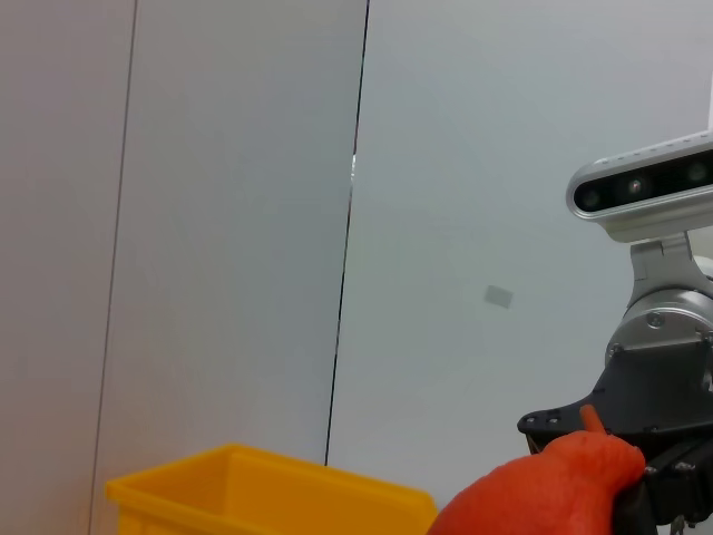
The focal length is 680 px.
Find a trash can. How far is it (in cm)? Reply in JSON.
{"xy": [231, 489], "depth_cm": 56.0}
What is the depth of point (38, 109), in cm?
43.3
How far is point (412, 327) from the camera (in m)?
0.822
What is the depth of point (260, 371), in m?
0.694
